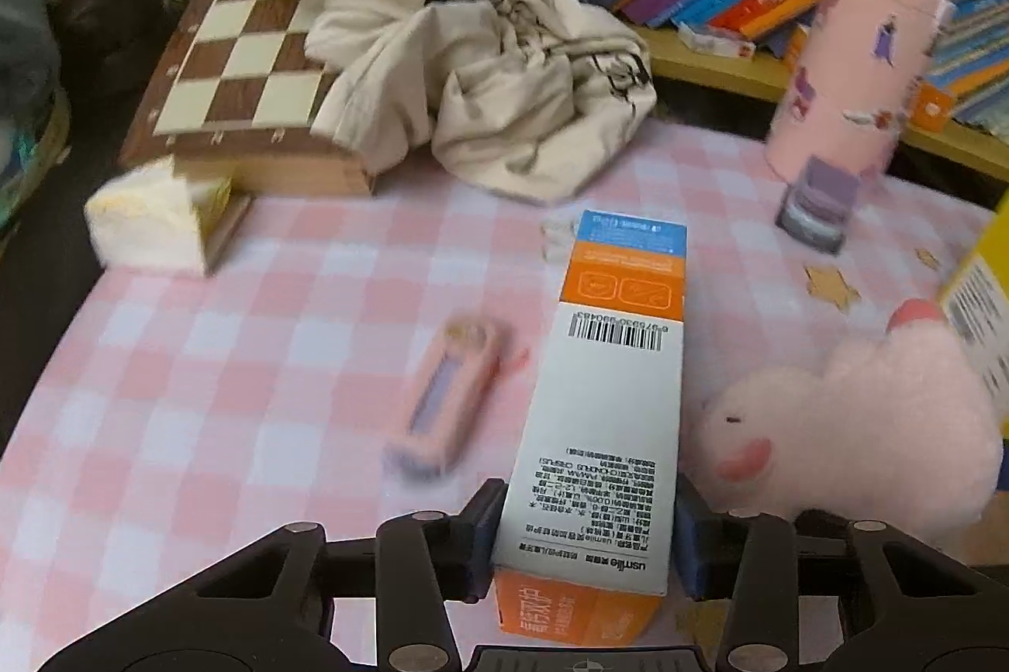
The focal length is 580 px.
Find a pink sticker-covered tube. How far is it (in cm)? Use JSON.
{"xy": [861, 71], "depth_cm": 29.0}
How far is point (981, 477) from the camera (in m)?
0.136
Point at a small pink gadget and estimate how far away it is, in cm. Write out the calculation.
Position in the image: (450, 397)
Edge pixels: (409, 379), (479, 410)
Apparent size = sqrt((479 - 409)^2 + (410 - 379)^2) = 77 px
True size ≈ 2.8 cm
Distance = focal length * true size / apparent size = 580 * 2.8 / 77 = 21.1 cm
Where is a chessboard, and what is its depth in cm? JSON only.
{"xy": [233, 71], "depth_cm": 23.7}
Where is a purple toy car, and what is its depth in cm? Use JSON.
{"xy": [818, 203], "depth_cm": 29.9}
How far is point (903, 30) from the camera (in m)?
0.261
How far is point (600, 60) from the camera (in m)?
0.317
